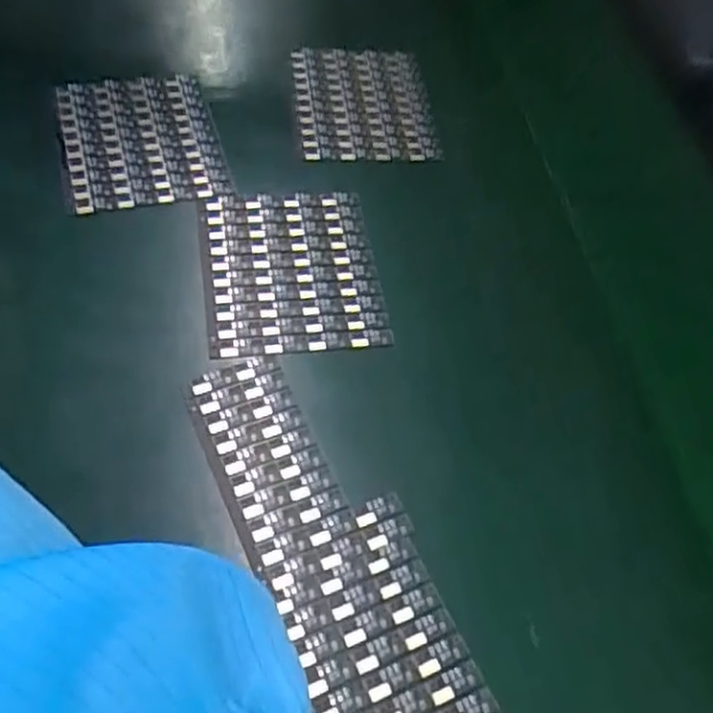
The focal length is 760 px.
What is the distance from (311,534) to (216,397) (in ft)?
0.242

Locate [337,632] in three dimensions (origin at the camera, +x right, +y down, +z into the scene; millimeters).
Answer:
(-7, 101, 277)

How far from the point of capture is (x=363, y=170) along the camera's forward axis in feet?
1.399

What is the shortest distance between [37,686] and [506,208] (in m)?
0.345

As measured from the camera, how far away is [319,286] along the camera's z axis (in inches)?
14.44

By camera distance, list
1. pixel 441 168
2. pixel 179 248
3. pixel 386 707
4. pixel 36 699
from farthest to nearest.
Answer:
pixel 441 168
pixel 179 248
pixel 386 707
pixel 36 699

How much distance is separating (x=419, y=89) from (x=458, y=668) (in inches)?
13.21

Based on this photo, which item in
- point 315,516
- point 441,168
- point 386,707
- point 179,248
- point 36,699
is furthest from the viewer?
point 441,168

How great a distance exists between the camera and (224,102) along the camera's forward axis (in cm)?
47.7

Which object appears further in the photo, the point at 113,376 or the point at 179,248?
the point at 179,248

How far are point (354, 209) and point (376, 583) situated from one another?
20.0 centimetres

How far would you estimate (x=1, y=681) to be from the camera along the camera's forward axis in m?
0.174

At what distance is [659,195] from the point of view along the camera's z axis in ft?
1.518

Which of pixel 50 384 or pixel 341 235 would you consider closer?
pixel 50 384

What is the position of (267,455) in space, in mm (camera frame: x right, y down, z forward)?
(-37, 41, 313)

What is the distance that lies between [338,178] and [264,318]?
0.350ft

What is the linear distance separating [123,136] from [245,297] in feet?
0.432

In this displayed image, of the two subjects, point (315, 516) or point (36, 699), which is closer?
point (36, 699)

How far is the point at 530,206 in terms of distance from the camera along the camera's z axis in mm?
441

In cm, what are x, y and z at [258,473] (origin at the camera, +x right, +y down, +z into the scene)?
(-4.0, 4.8, 30.8)

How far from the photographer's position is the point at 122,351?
33.1 cm

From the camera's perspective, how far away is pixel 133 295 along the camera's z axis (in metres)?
0.347

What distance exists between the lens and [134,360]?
1.085 feet
